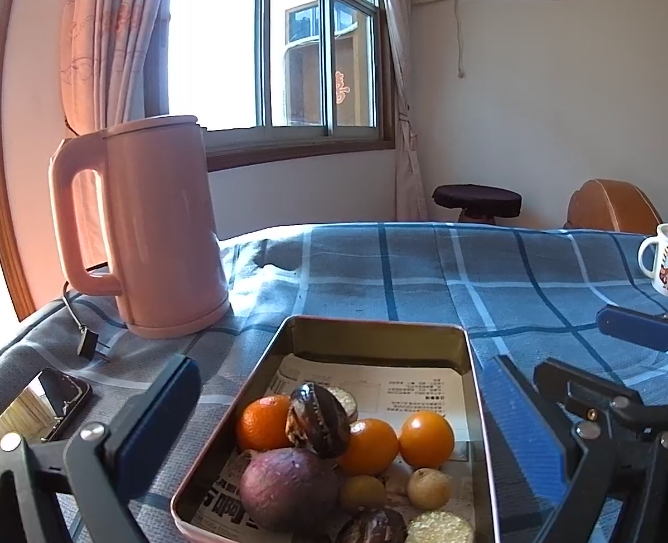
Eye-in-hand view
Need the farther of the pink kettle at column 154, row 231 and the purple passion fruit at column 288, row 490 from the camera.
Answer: The pink kettle is deeper.
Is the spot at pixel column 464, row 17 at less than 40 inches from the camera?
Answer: nope
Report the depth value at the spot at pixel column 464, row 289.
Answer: It's 15.9 inches away.
